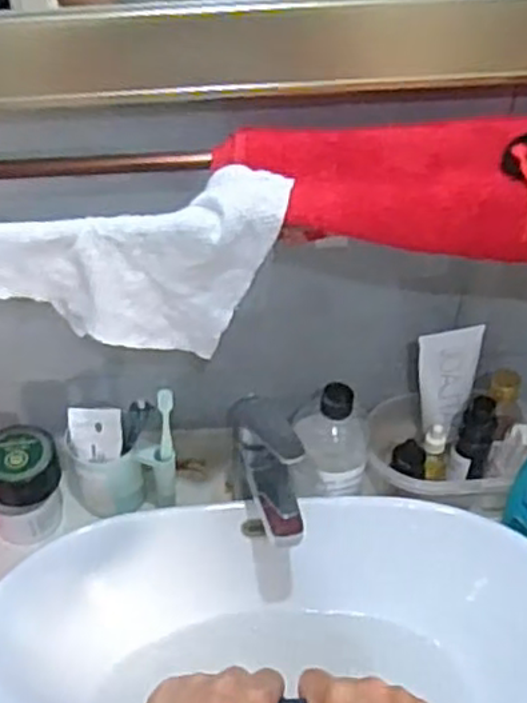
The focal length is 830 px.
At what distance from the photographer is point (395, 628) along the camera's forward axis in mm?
804

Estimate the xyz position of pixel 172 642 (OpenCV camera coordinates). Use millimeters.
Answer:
(-90, 291, 792)

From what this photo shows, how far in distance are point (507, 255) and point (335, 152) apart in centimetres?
14.3

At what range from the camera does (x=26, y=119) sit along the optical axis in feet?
2.303

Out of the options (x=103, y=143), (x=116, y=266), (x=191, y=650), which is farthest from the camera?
(x=191, y=650)

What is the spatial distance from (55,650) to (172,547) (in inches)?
5.88

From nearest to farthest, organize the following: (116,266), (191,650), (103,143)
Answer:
(116,266), (103,143), (191,650)

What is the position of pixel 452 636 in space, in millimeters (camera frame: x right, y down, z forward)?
(183, 277, 783)

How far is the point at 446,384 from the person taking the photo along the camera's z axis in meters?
0.832

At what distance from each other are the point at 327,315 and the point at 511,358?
0.705 ft

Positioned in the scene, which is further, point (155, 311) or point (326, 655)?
point (326, 655)

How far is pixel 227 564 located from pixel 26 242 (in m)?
0.393

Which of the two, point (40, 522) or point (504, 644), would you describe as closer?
point (504, 644)

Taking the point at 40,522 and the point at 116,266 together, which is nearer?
the point at 116,266

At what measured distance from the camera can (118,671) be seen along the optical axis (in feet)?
2.497

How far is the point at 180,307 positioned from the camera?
2.142 ft

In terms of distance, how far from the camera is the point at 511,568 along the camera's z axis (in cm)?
77.1

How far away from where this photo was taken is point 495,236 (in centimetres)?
60.2

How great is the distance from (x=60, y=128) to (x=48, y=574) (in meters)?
0.389

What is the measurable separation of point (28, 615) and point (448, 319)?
49.6 centimetres

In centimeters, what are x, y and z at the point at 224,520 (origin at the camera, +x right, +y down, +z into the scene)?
(-3.9, 17.3, 82.2)

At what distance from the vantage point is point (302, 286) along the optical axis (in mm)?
812

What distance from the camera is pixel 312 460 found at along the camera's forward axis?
0.830 metres
